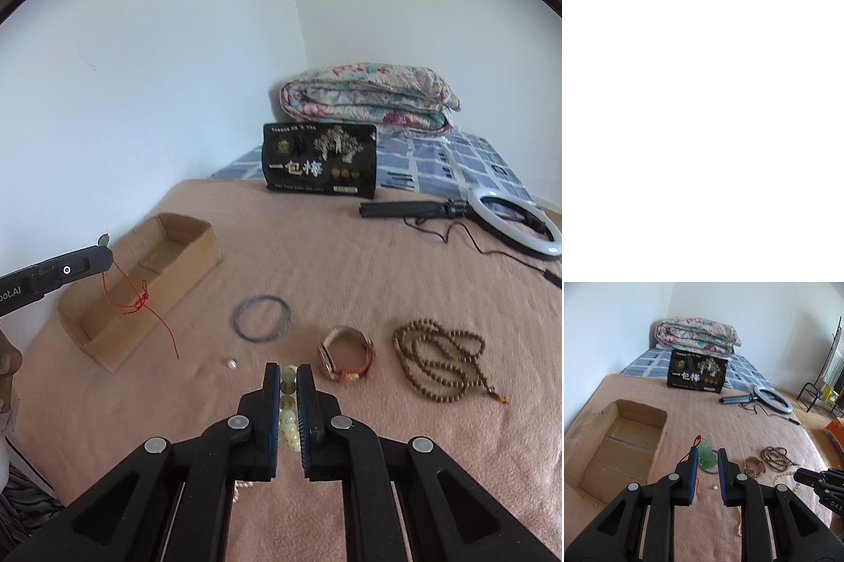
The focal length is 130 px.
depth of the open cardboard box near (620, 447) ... 27.2 cm
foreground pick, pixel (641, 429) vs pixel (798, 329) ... Pixel (641, 429)
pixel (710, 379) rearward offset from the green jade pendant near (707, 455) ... 39.5 cm
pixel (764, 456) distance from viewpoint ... 35.5 cm
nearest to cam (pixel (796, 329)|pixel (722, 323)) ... Pixel (722, 323)
